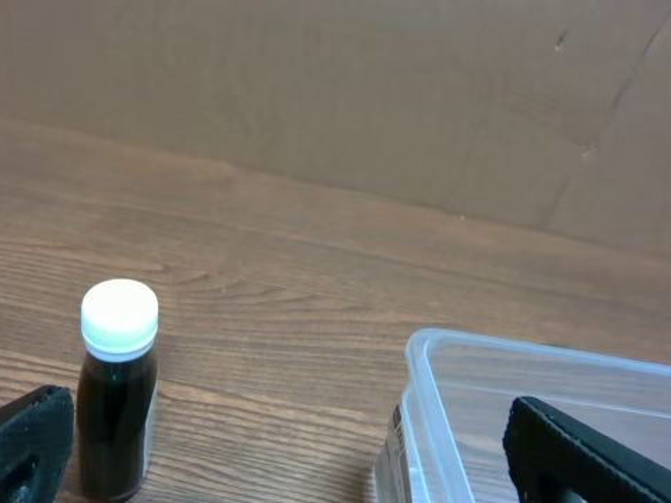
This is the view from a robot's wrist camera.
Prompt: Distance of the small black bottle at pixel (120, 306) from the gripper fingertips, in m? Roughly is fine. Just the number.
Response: 0.11

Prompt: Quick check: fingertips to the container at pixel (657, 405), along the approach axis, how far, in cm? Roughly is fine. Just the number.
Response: 12

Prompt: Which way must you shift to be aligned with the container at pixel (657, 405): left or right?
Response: right

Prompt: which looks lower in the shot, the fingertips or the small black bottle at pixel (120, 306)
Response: the fingertips

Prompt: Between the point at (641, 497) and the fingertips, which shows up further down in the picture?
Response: the point at (641, 497)

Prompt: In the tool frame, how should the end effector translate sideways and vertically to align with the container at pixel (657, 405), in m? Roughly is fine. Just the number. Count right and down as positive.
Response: (0.21, 0.12)

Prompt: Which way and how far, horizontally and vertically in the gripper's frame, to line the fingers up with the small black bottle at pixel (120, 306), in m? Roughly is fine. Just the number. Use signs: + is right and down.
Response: (-0.07, 0.03)

